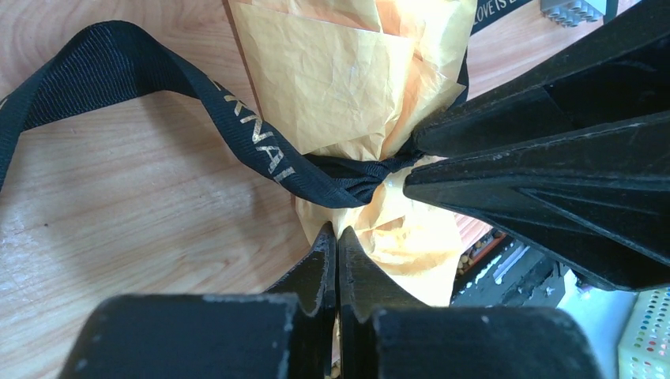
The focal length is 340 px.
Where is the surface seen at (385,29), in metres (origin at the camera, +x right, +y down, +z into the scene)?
(0.015, -0.055, 0.115)

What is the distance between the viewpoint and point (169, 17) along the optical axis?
0.121 meters

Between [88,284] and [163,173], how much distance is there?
0.144 ft

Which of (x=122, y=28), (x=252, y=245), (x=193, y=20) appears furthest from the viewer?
(x=252, y=245)

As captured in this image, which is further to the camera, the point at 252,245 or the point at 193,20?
the point at 252,245

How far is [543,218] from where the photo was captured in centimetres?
10.7

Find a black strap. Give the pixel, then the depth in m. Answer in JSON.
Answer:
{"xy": [254, 145], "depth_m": 0.106}

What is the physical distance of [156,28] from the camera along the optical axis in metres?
0.119

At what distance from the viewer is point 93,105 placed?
0.109 m

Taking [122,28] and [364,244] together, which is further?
[364,244]

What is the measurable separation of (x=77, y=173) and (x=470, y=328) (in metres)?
0.124

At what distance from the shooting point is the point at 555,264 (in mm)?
354

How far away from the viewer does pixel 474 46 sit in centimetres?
24.1

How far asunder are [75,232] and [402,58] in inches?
4.70

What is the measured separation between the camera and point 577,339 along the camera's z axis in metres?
0.032

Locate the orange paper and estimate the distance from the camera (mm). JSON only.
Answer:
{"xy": [348, 71], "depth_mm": 111}

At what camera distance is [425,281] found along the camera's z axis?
0.159m

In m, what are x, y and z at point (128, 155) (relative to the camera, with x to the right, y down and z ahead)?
(-0.073, -0.013, 0.116)

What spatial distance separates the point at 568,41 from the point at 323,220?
35.6cm
